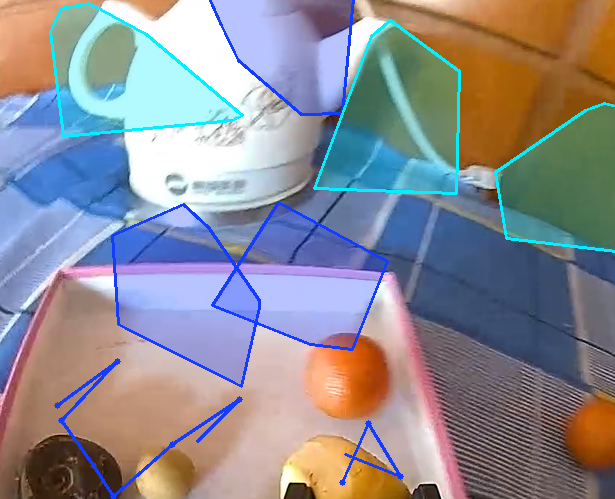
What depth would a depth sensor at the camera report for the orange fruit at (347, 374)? 19 cm.
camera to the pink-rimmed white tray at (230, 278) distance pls 24 cm.
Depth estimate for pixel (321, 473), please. 10 cm.
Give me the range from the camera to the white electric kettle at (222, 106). 28 cm.
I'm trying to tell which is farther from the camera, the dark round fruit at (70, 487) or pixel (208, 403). Pixel (208, 403).
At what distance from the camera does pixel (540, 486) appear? 19 cm.
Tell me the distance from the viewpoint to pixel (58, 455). 15 cm.
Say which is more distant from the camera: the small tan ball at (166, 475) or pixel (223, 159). Pixel (223, 159).
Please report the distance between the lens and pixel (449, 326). 27 cm.
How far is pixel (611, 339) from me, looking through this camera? 30 cm.
